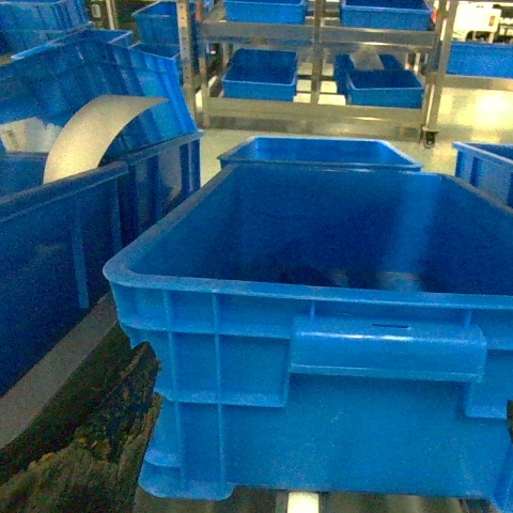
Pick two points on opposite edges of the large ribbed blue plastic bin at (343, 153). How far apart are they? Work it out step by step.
True span ≈ 32.3 cm
Endpoints: (228, 151), (407, 155)
Span in the image = √((407 - 228)² + (155 - 151)²) = 179 px
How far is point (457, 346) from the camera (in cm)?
22.2
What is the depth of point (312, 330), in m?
0.22
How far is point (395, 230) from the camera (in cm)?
64.0
